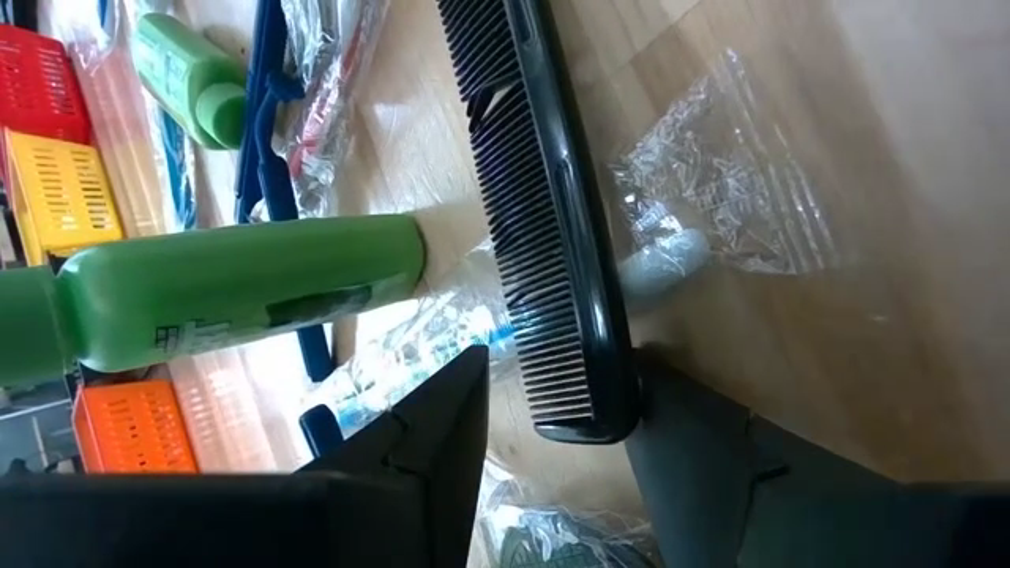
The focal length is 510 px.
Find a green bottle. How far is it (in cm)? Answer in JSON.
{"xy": [155, 298], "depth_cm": 9.9}
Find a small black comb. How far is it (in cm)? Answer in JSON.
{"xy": [527, 139], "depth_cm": 9.5}
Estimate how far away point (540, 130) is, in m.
0.091
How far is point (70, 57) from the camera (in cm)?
43.8
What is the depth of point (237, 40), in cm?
20.4
